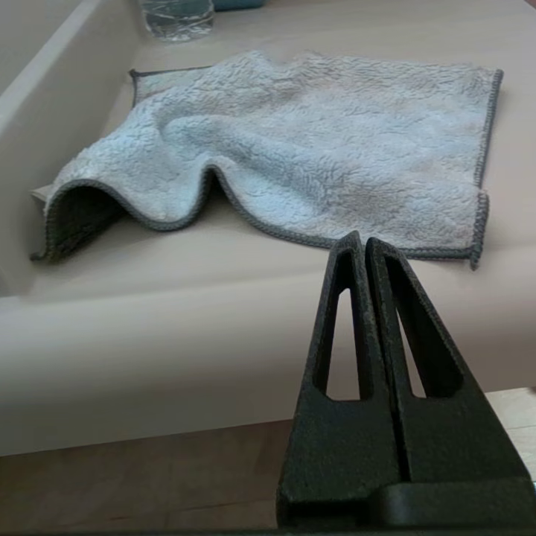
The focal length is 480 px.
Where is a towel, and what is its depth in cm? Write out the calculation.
Position in the image: (322, 172)
Edge pixels: (77, 155), (484, 161)
Size in pixels = sqrt((484 - 77)**2 + (161 - 155)**2) = 407 px
Real size ~ 21.5 cm
Distance from the camera = focal length * real size / size in pixels = 480 * 21.5 / 407 = 25.4 cm
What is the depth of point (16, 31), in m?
0.422
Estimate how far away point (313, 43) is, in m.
0.414
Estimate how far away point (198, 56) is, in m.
0.404
